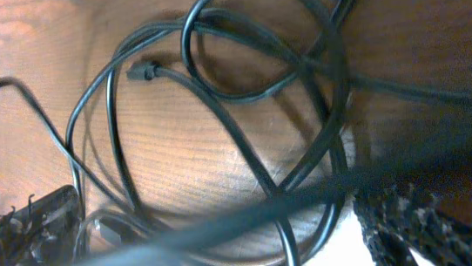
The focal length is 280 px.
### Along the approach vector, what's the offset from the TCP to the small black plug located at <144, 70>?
Approx. 3.0 inches.

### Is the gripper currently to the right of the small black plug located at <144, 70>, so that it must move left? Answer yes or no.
Yes.

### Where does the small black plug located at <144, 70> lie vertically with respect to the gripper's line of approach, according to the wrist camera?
Up 1.0 inches.

